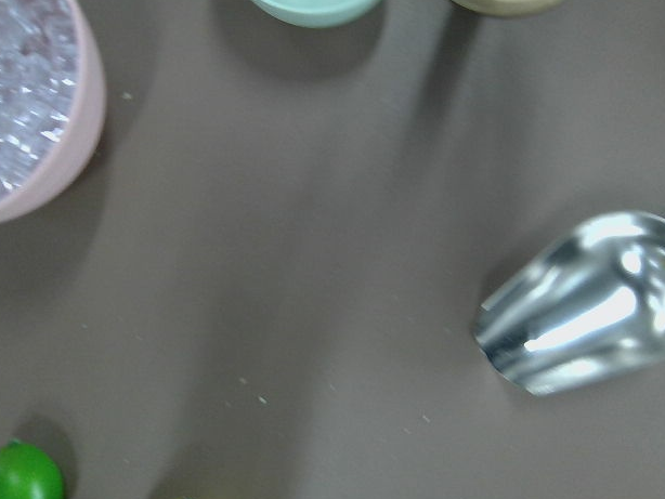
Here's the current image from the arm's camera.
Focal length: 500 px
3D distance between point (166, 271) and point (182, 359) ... 6.6 centimeters
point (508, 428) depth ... 35.7 centimeters
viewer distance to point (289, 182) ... 37.5 centimeters
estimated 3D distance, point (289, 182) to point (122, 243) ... 13.2 centimeters
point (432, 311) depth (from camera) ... 36.5 centimeters
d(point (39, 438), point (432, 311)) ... 30.1 centimeters
